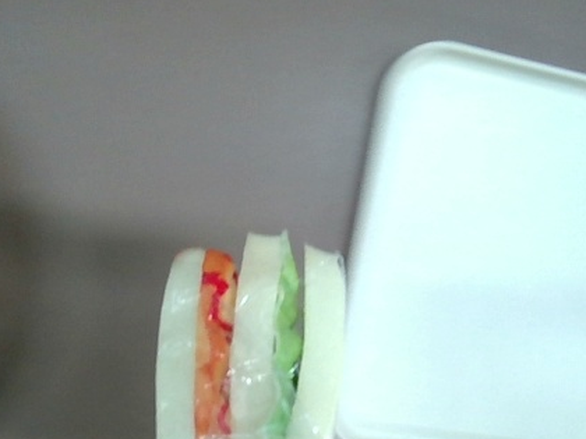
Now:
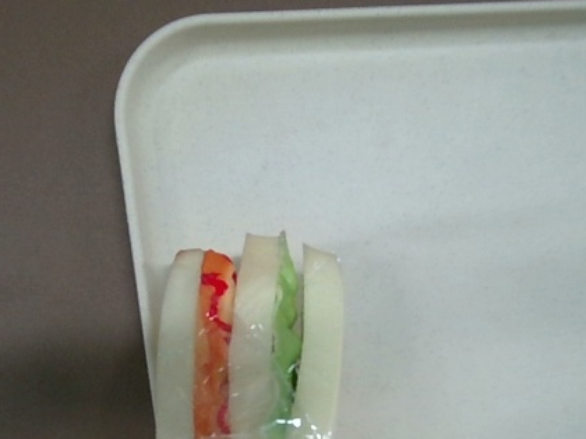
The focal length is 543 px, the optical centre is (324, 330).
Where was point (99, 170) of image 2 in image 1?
[359, 114]
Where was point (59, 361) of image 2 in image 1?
[304, 218]
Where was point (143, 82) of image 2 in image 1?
[400, 70]
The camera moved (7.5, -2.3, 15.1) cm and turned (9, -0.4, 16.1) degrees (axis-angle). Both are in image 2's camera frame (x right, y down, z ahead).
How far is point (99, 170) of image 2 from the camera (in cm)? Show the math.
Same point in image 1: (359, 114)
Lens distortion: small
With the camera's turn undone = (359, 114) rotated by (-9, 0.4, -16.1) degrees = (314, 205)
Disparity in x = 314 - 99 = 215 px
Pixels from centre = 314 - 324 = -10 px
Depth = (focal length · move right - pixels from centre · move ahead) / disparity = (543 · 7.5 - (-10) · 15.1) / 215 = (4072.5 - (-151)) / 215 = 4223.5 / 215 = 19.6 cm
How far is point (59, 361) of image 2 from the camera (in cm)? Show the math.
Same point in image 1: (304, 218)
Lens distortion: small
With the camera's turn undone = (304, 218) rotated by (-9, 0.4, -16.1) degrees = (290, 313)
Disparity in x = 290 - 59 = 231 px
Pixels from centre = 290 - 324 = -34 px
Depth = (focal length · move right - pixels from centre · move ahead) / disparity = (543 · 7.5 - (-34) · 15.1) / 231 = (4072.5 - (-513.4)) / 231 = 4585.9 / 231 = 19.9 cm
